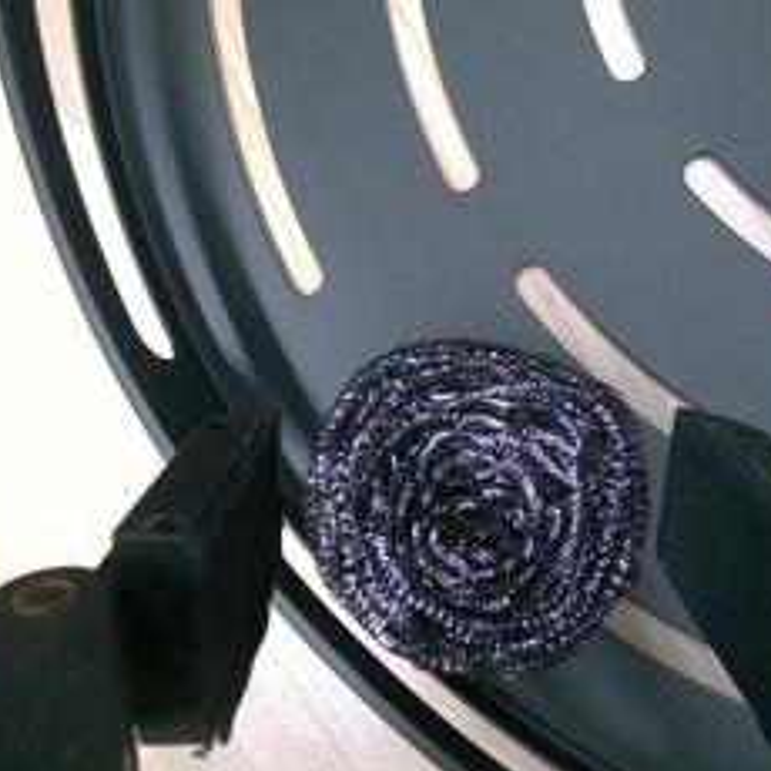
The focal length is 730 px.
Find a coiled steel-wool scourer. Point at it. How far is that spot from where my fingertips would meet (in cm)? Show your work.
Where the fingertips would meet: at (458, 444), depth ≈ 11.2 cm
Coiled steel-wool scourer: at (481, 504), depth ≈ 9.5 cm
Forward = object depth - fingertip depth = 9.5 - 11.2 = -1.7 cm
Right of the fingertips ≈ 0.2 cm
Down from the fingertips ≈ 0.7 cm
Straight-line distance = √(forward² + right² + down²) = √((-1.7)² + 0.2² + 0.7²) = 1.8 cm
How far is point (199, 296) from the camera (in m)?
0.164
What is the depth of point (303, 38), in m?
0.161
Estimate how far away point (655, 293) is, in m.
0.150
